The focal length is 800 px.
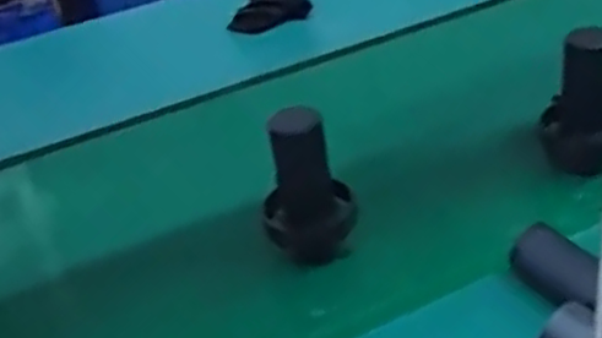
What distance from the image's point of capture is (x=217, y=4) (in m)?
1.496

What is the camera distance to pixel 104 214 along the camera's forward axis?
1.104 meters

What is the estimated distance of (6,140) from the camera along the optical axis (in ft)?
4.958

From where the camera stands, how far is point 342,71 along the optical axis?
124.2 centimetres

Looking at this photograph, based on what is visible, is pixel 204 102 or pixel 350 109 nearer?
pixel 204 102

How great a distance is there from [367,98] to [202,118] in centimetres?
29.8

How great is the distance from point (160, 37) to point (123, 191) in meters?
0.470

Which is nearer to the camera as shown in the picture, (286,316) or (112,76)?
(286,316)

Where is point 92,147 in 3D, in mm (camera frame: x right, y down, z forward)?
(-277, -28, 1074)

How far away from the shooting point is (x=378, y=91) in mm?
1293

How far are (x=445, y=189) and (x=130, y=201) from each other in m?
0.433

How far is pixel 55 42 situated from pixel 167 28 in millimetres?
200

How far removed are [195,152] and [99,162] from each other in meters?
0.129

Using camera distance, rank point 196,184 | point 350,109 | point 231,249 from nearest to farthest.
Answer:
point 231,249 → point 196,184 → point 350,109

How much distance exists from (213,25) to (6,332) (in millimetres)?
826

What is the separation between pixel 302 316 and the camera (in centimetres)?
89.4

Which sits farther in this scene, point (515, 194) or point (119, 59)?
point (119, 59)

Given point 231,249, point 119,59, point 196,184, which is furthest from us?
point 119,59

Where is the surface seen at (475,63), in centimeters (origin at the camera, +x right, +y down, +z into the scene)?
(29.2, -17.8, 135.2)

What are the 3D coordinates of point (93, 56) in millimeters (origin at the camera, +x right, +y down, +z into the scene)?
(-368, -198, 1436)

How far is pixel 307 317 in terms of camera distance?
0.895 meters

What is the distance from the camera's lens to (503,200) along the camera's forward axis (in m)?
0.966

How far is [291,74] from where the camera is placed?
1.182 meters
